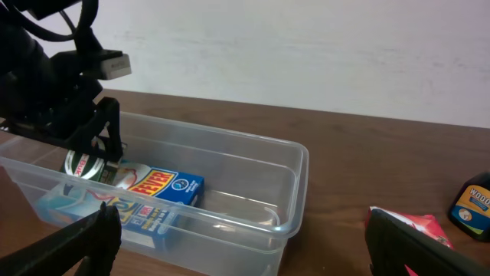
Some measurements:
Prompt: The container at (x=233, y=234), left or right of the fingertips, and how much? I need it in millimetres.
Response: 7mm to the left.

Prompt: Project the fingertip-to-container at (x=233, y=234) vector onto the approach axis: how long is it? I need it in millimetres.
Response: 74mm.

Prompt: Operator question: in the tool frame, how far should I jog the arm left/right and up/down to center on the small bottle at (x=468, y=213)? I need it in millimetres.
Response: 271mm to the right and 135mm down.

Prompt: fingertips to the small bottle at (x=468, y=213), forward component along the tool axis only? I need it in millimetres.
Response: 162mm.

